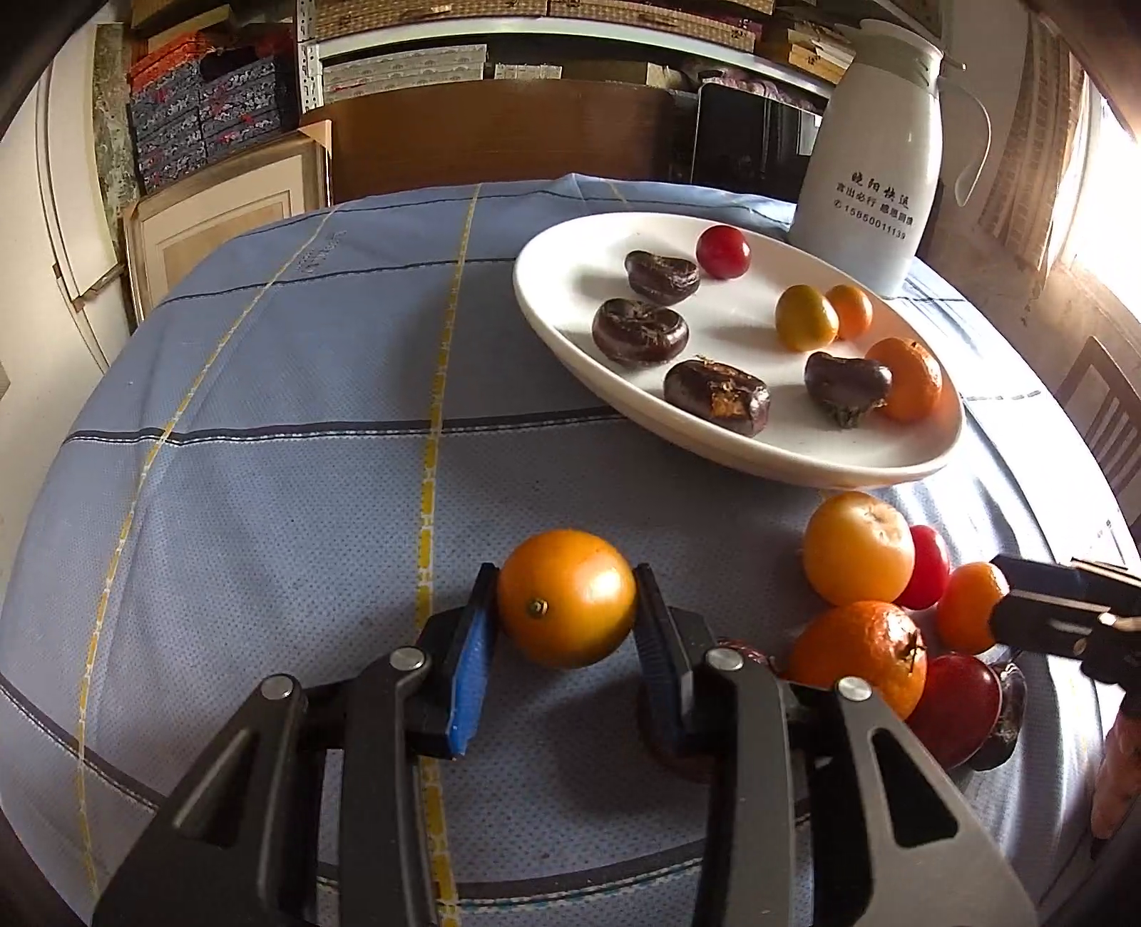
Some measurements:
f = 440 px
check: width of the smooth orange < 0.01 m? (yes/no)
No
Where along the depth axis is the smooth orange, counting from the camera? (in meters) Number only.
0.095
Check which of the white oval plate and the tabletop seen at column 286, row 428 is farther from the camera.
white oval plate
